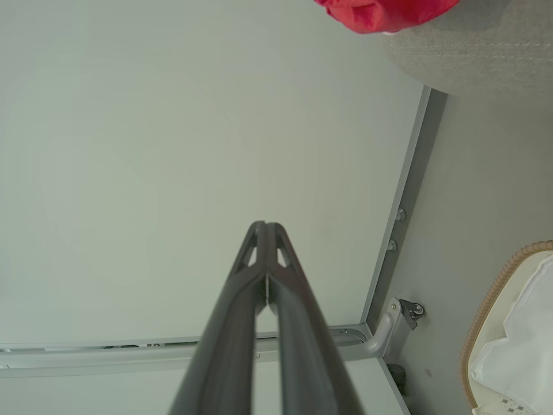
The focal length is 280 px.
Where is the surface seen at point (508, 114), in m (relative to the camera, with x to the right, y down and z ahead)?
(0.414, -0.167, 0.518)

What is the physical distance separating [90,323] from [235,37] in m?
0.872

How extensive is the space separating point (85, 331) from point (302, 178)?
79.6 cm

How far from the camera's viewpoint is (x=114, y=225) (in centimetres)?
66.4

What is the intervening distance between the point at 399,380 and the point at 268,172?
715mm

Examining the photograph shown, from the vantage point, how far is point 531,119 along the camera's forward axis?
0.477 m

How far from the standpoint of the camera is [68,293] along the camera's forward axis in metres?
0.736

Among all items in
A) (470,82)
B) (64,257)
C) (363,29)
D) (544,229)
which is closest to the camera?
(363,29)

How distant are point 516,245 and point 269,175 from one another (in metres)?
0.488

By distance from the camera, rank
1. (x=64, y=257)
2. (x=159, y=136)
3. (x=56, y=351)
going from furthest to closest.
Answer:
(x=56, y=351) > (x=64, y=257) > (x=159, y=136)

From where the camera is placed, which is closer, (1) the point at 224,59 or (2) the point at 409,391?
(1) the point at 224,59

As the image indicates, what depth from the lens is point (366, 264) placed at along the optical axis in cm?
84.5

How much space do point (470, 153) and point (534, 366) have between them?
0.393 meters

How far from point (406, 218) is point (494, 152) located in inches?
12.40

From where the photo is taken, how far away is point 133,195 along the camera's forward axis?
640mm

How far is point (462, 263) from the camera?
24.89 inches

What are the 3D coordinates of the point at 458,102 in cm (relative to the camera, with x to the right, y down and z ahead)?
(39.4, -22.8, 62.8)

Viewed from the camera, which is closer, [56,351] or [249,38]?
[249,38]

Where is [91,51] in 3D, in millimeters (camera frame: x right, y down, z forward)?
(-351, -299, 502)

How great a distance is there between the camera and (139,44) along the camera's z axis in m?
0.513

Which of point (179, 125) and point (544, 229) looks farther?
point (179, 125)

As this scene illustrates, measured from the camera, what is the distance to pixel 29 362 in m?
0.727

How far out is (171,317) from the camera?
32.69 inches
